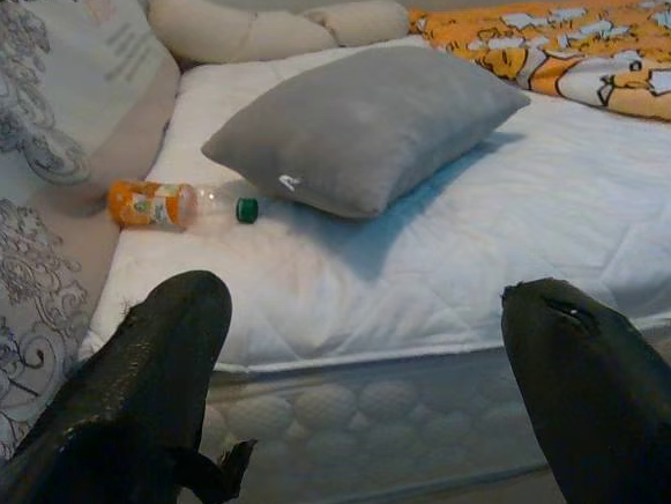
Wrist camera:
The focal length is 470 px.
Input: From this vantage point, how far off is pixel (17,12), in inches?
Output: about 23 inches
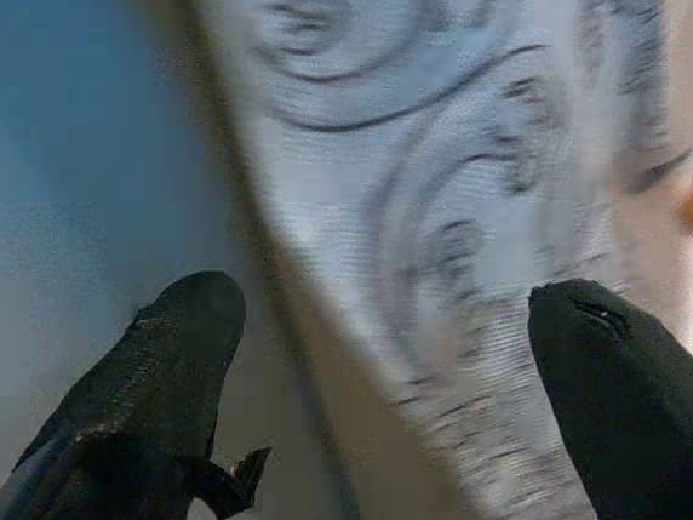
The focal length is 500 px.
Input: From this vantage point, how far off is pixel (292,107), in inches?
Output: about 4 inches
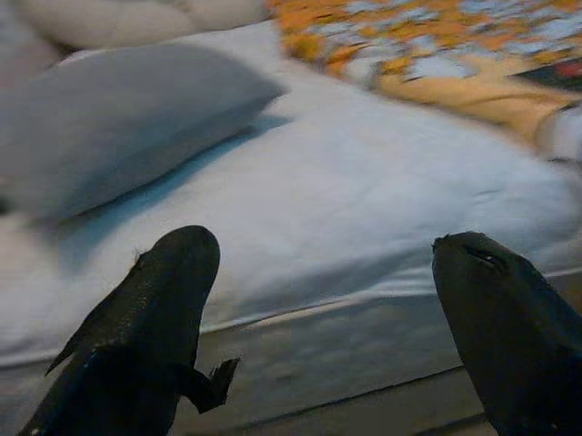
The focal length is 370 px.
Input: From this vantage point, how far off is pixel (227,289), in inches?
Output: about 16 inches
